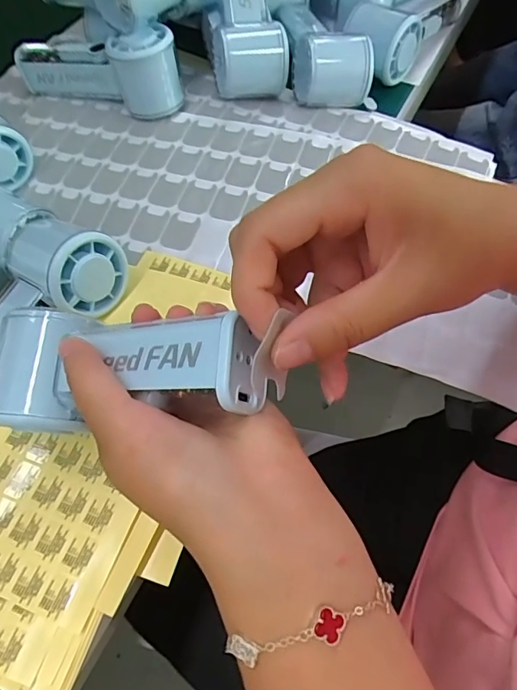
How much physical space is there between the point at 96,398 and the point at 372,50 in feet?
1.341

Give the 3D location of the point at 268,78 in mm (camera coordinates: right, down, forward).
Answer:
(9, -242, 433)

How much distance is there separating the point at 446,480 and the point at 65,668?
16.29 inches

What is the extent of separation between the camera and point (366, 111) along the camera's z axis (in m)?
0.439

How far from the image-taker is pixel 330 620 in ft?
0.482

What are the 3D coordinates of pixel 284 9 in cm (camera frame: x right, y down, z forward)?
(2.7, -34.7, 49.2)

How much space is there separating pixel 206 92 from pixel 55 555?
1.361 feet

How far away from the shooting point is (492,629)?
0.281 meters

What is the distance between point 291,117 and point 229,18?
0.317 feet

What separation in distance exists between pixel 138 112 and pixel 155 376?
0.341 m

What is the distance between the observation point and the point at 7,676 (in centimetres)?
22.9

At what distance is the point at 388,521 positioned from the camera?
1.722ft

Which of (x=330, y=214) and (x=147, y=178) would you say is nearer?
(x=330, y=214)

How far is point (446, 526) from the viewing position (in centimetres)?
34.9

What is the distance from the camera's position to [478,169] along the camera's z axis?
1.347 ft

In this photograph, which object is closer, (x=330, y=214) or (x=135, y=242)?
(x=330, y=214)

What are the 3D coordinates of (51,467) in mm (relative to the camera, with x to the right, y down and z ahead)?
(-120, 71, 275)

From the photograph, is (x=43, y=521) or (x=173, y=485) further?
(x=43, y=521)

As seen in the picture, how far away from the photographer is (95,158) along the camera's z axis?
1.363 feet

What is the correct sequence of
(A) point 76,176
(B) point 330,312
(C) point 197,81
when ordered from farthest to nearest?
(C) point 197,81
(A) point 76,176
(B) point 330,312

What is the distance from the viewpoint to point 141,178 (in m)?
0.398

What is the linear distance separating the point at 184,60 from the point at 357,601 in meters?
0.529

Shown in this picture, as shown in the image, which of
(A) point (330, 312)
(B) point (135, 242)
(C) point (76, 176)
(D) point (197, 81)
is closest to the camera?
(A) point (330, 312)
